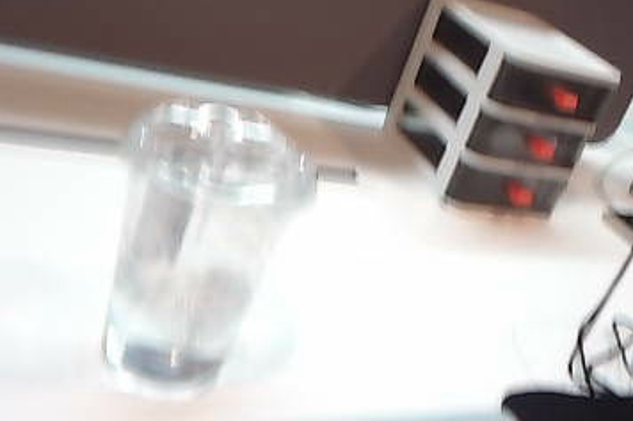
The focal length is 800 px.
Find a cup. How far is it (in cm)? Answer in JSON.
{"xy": [219, 182], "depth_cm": 36.3}
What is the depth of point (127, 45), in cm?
70.6
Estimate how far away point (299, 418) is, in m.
0.43
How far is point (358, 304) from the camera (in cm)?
54.0
